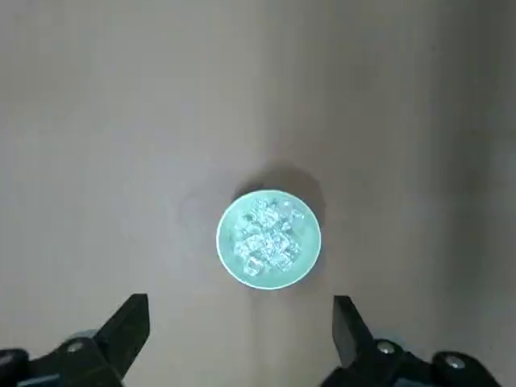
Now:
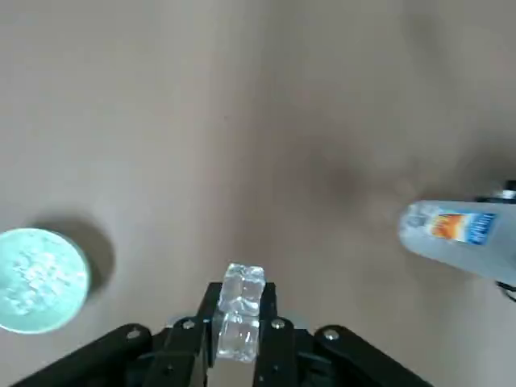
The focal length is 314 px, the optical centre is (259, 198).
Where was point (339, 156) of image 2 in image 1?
out of view
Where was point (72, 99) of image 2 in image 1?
[269, 52]
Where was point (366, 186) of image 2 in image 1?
out of view
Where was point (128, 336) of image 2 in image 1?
on the gripper
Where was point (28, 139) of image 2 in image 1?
[231, 103]
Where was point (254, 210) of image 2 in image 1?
[469, 145]
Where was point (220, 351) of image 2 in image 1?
moved
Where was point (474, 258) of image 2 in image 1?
out of view
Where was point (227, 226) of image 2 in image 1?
[440, 167]
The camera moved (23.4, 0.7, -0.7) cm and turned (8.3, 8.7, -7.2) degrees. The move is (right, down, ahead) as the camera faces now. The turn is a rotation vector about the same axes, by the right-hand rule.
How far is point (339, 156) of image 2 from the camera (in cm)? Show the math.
In image 1: out of view, so can't triangulate
Depth ≈ 49.4 cm
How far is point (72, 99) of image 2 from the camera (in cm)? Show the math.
In image 1: (269, 52)
Lens distortion: small
Corrected for the turn = (269, 52) rotated by (-8.3, -8.7, 7.2) degrees = (237, 103)
Parallax in x = 237 - 72 = 165 px
Pixels from centre = 237 - 259 = -22 px
Depth = (focal length · move right - pixels from centre · move ahead) / parallax = (314 · 23.4 - (-22) · (-0.7)) / 165 = (7347.6 - 15.4) / 165 = 7332.2 / 165 = 44.4 cm
